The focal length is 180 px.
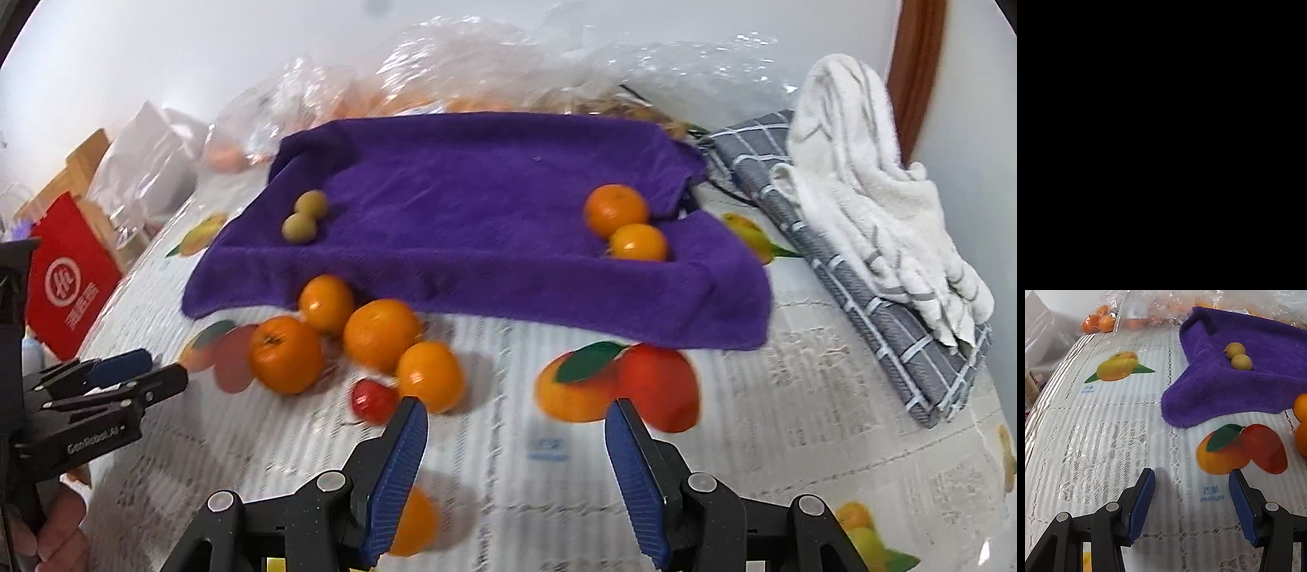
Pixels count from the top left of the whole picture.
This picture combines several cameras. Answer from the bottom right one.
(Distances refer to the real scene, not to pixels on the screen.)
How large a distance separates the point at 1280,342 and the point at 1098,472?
0.357 meters

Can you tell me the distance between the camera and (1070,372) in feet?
0.711

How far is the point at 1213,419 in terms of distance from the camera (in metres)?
0.157

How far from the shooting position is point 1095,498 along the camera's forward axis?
120 millimetres

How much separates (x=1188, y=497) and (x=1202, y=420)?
0.225ft

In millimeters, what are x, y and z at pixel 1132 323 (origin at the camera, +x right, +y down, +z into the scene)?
(-65, -189, 269)

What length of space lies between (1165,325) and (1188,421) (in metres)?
0.213

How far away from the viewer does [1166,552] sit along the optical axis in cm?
9.7

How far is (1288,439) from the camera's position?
0.140m

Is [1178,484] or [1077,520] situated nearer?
[1077,520]

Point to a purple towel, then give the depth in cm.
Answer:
(1267, 383), 14.0 cm

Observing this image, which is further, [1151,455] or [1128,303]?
[1128,303]

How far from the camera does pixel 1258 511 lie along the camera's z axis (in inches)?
2.65

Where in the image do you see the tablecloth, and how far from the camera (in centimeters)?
(1094, 444), 14.8 centimeters

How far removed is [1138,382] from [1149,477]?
120mm

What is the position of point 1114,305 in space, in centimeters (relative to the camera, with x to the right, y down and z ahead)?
(-10.1, -22.2, 25.1)

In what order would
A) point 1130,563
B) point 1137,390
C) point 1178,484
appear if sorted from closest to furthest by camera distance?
point 1130,563, point 1178,484, point 1137,390

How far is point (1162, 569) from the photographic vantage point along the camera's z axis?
8.9cm

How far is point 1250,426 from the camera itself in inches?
5.94
